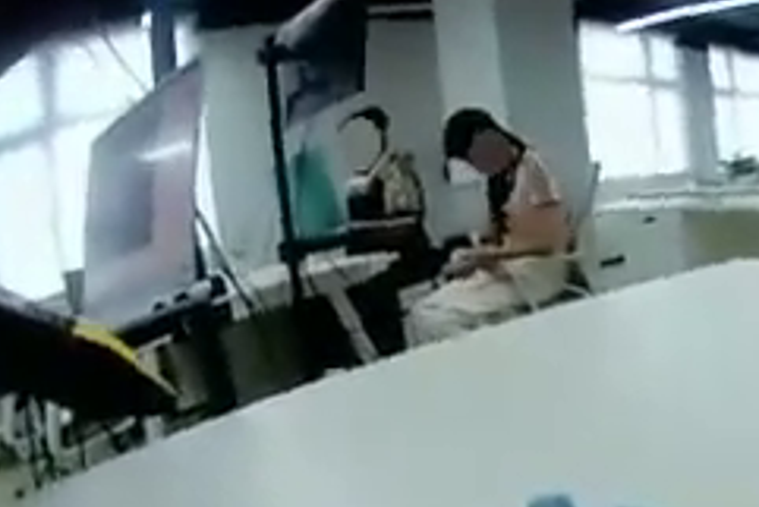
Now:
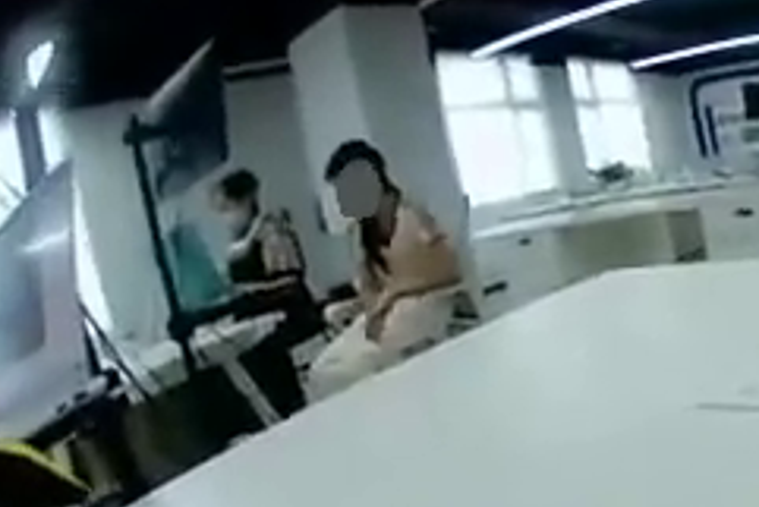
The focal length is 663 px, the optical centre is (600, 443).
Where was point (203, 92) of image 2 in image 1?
[344, 21]
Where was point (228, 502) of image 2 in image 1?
[327, 431]
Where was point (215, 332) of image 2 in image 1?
[328, 261]
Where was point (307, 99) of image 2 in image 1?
[446, 47]
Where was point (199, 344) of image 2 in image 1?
[309, 271]
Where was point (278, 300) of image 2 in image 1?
[395, 240]
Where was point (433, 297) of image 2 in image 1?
[544, 262]
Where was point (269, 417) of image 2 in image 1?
[368, 354]
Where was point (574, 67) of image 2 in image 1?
[716, 55]
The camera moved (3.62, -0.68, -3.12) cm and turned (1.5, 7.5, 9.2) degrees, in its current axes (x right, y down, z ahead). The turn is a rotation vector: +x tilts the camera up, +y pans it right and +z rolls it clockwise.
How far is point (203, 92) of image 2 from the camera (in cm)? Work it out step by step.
In image 1: (344, 21)
Lens distortion: too large to triangulate
Depth ≈ 129.5 cm
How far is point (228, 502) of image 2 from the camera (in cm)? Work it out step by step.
In image 1: (327, 431)
Lens distortion: too large to triangulate
Depth ≈ 47.0 cm
